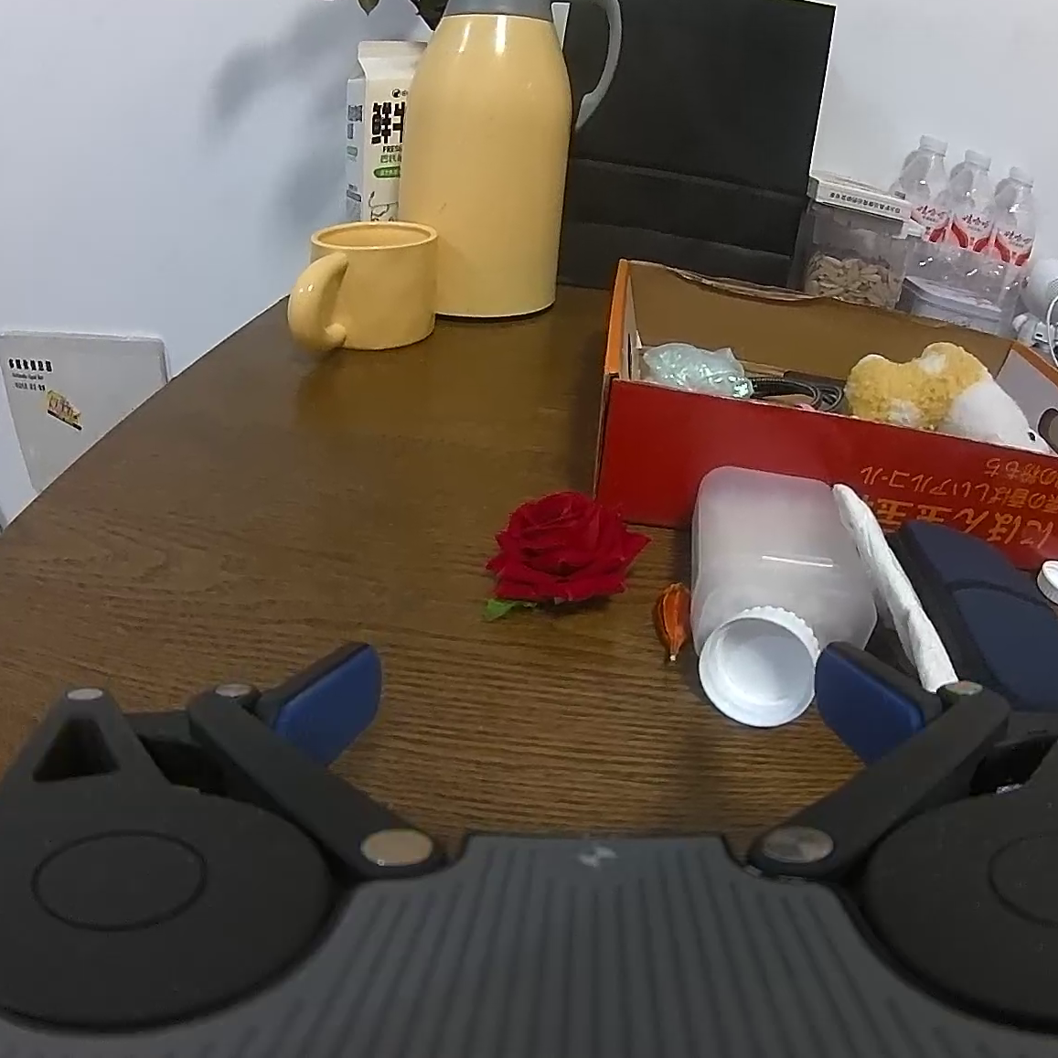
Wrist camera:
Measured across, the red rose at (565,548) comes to 5.5 cm.
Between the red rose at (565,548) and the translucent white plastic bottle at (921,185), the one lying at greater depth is the translucent white plastic bottle.
